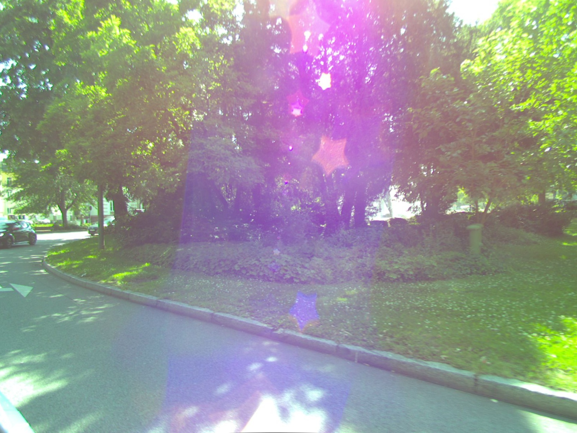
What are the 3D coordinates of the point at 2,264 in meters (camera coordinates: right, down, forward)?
(-10.17, 1.65, 12.47)

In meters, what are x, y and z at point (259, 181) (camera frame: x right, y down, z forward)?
(-0.83, -0.96, 10.17)

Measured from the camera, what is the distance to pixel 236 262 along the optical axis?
772cm

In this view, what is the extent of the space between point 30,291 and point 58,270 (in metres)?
2.45

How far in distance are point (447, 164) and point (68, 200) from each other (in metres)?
48.6

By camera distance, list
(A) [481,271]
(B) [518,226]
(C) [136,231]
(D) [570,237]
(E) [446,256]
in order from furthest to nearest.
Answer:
(B) [518,226], (D) [570,237], (C) [136,231], (E) [446,256], (A) [481,271]

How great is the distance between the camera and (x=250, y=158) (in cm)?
1036

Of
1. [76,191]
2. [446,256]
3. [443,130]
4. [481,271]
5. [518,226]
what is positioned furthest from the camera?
[76,191]

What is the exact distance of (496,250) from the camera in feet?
26.2

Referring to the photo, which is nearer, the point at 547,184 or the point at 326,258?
the point at 326,258

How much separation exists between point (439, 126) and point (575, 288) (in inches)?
174

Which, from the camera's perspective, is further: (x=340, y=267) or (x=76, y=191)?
(x=76, y=191)

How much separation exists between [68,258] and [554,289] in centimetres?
1314

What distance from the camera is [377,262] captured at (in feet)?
22.9

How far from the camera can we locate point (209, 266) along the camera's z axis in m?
8.21

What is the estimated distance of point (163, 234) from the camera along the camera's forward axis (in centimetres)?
1154

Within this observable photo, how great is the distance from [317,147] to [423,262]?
20.9 feet

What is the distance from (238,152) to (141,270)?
376 cm

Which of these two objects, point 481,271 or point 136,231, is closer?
point 481,271

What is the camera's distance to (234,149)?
362 inches

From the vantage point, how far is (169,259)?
9.23 metres

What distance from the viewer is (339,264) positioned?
6802mm

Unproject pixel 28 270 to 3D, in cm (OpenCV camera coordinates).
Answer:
(-816, 163, 1104)
